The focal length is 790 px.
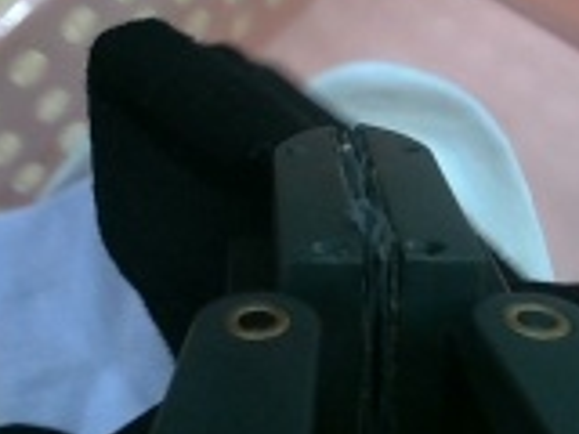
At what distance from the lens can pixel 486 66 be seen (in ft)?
0.790

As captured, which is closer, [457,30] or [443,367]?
[443,367]

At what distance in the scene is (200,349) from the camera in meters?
0.068

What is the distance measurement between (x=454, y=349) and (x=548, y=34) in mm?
191

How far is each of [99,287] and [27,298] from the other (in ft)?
0.058

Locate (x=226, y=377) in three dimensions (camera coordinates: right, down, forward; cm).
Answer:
(-0.5, 1.3, 6.5)

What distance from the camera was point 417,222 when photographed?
3.34 inches

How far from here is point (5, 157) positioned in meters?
0.182

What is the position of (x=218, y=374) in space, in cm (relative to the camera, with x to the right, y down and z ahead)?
(-0.6, 1.3, 6.5)

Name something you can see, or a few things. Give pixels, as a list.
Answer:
- black cloth (171, 139)

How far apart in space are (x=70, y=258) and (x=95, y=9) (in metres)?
0.062

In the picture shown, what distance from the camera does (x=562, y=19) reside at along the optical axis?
23.9 cm

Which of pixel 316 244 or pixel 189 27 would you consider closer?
pixel 316 244

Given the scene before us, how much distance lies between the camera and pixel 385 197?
0.090 metres

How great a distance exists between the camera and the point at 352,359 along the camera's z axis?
0.082 metres

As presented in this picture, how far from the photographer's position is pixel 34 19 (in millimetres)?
162

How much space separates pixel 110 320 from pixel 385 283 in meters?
0.128
